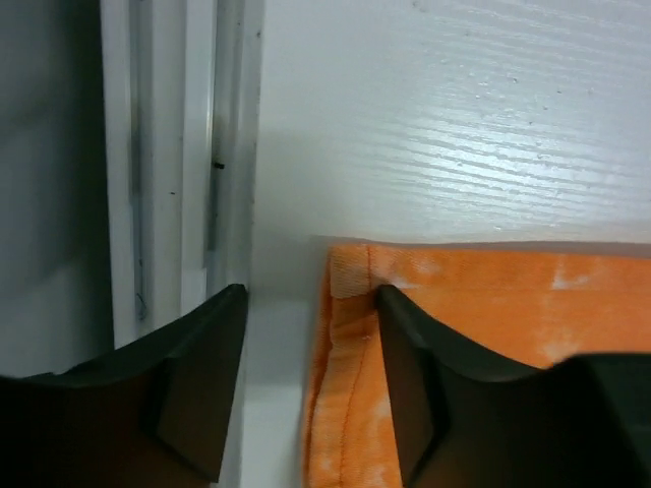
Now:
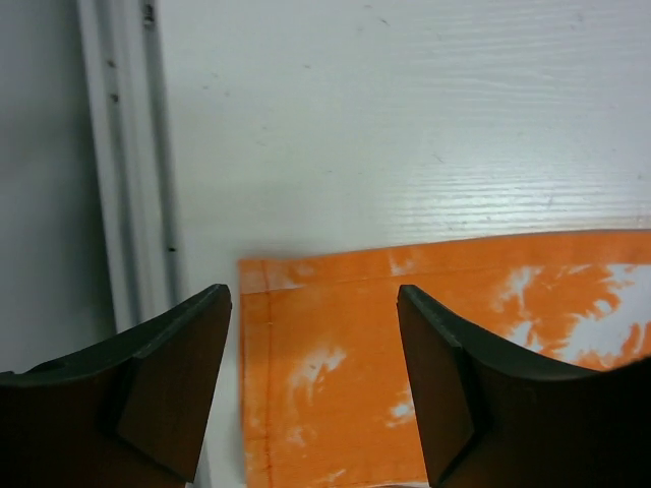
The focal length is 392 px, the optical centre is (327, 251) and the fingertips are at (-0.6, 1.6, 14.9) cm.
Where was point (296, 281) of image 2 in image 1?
[411, 280]
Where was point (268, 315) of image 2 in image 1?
[363, 327]
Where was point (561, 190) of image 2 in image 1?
out of view
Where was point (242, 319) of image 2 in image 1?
[326, 331]
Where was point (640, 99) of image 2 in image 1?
out of view
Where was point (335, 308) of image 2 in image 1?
[452, 319]
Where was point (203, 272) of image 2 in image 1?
[272, 248]
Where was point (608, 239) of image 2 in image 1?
out of view
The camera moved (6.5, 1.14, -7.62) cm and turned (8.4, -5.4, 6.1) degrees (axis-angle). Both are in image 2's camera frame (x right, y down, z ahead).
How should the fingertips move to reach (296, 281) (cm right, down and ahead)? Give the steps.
Same point in image 1: (411, 280)
Lens distortion: small
Without the rotation = (411, 280) rotated by (-8.4, 5.4, -6.1) degrees = (459, 329)
Parallax in x = 459 - 296 = 163 px
Pixels from centre = 459 - 327 = 132 px
Depth = (focal length · move right - pixels from centre · move ahead) / parallax = (392 · 6.5 - 132 · (-7.62)) / 163 = (2548 - (-1005.84)) / 163 = 3553.84 / 163 = 21.8 cm
Right of the camera = (x - centre x) · depth / focal length = (296 - 327) · 21.8 / 392 = -1.7 cm
Down from the camera = (y - centre y) · depth / focal length = (281 - 251) · 21.8 / 392 = 1.7 cm
Offset = (right, down, depth) - fingertips = (-1.7, 1.7, 21.8) - (-0.6, 1.6, 14.9) = (-1.1, 0.1, 6.9) cm
Between the fingers? no
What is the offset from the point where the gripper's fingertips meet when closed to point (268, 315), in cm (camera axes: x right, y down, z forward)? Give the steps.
Same point in image 1: (363, 327)
Lens distortion: small
Without the rotation = (363, 327) rotated by (-8.4, 5.4, -6.1) degrees = (414, 384)
Parallax in x = 414 - 268 = 146 px
Pixels from centre = 414 - 327 = 87 px
Depth = (focal length · move right - pixels from centre · move ahead) / parallax = (392 · 6.5 - 87 · (-7.62)) / 146 = (2548 - (-662.94)) / 146 = 3210.94 / 146 = 22.0 cm
Right of the camera = (x - centre x) · depth / focal length = (268 - 327) · 22.0 / 392 = -3.3 cm
Down from the camera = (y - centre y) · depth / focal length = (315 - 251) · 22.0 / 392 = 3.6 cm
Offset = (right, down, depth) - fingertips = (-3.3, 3.6, 22.0) - (-0.6, 1.6, 14.9) = (-2.7, 2.0, 7.1) cm
Between the fingers? no
